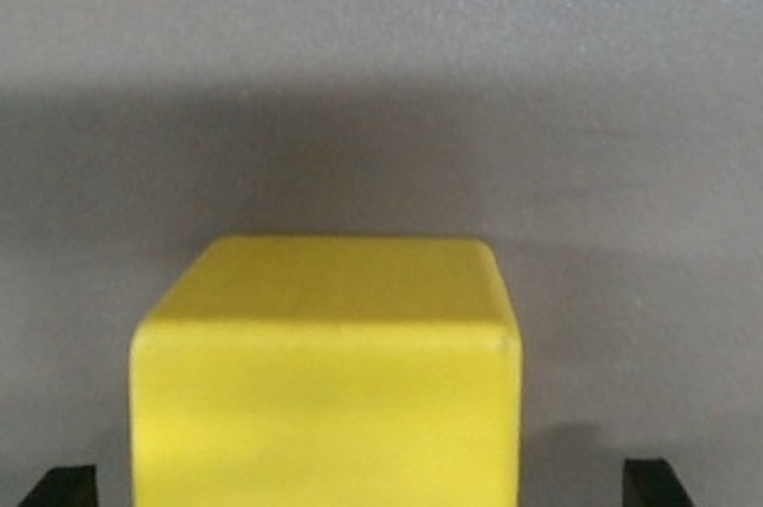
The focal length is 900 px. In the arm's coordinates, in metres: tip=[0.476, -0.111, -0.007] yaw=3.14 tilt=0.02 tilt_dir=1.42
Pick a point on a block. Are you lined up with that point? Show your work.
Block: pixel (326, 487)
Spot straight below the gripper: (362, 480)
Offset right in the image ≈ -0.002 m
Offset up in the image ≈ 0.021 m
Image right, in the arm's axes = (cos(yaw), sin(yaw)) = (cos(3.14), sin(3.14)) = (-1.000, 0.002)
Image up, in the arm's axes = (-sin(yaw), cos(yaw)) = (-0.002, -1.000)
Move = offset right · image right + offset up · image up = -0.002 · (-1.000, 0.002) + 0.021 · (-0.002, -1.000) = (0.002, -0.021) m
Target = tip + move = (0.476, -0.111) + (0.002, -0.021) = (0.478, -0.132) m
Distance to move = √(0.002² + (-0.021)²) = 0.021 m
Lined up (within 0.02 m)? 0.021 ≥ 0.02, so no
